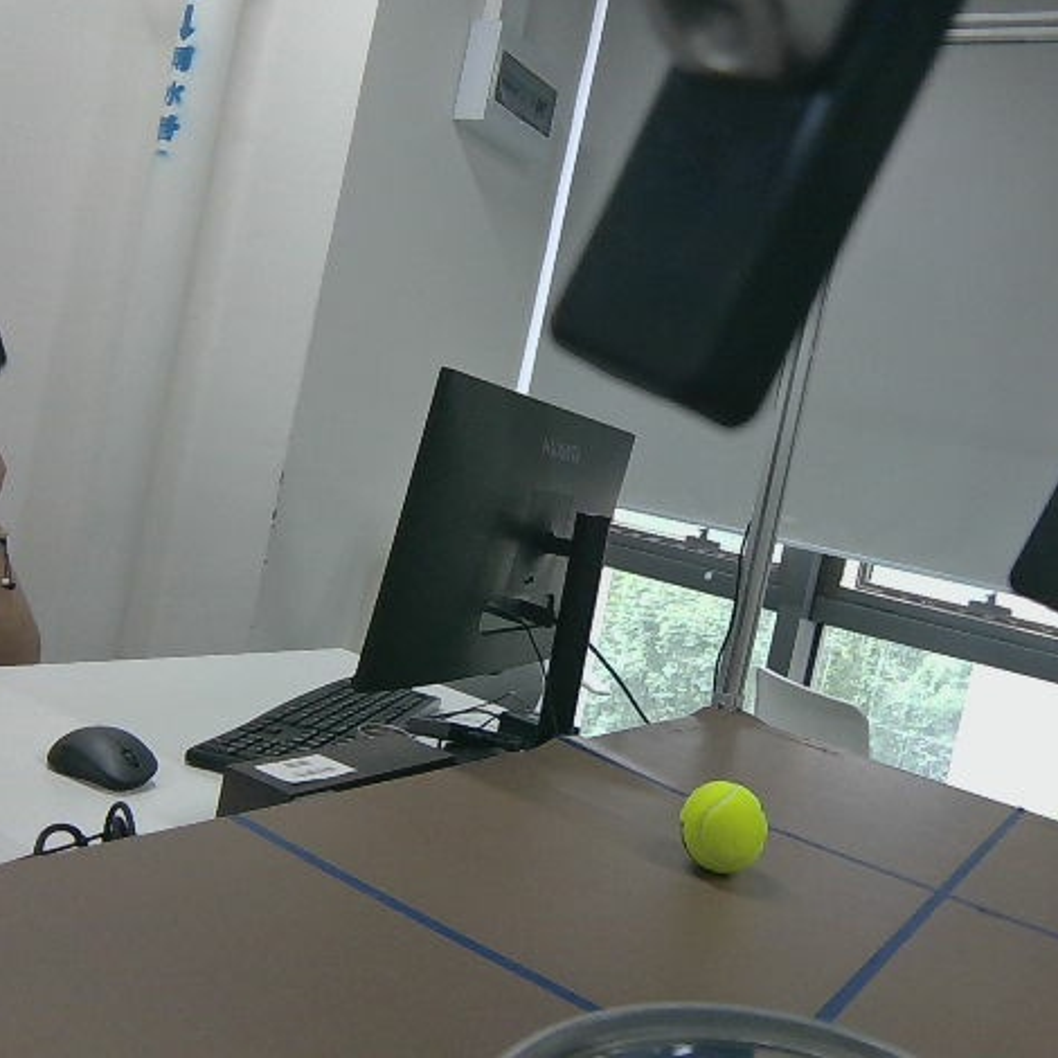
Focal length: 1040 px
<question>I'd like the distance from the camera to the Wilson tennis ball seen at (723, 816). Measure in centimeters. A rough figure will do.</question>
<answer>79 cm</answer>
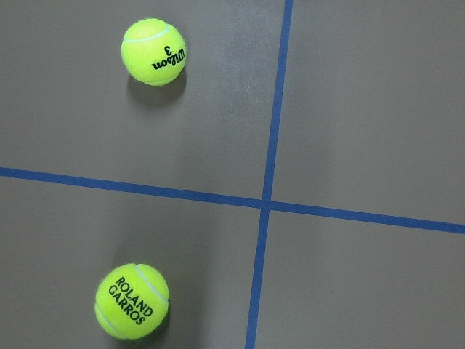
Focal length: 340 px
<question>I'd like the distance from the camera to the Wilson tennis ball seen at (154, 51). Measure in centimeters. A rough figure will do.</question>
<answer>34 cm</answer>
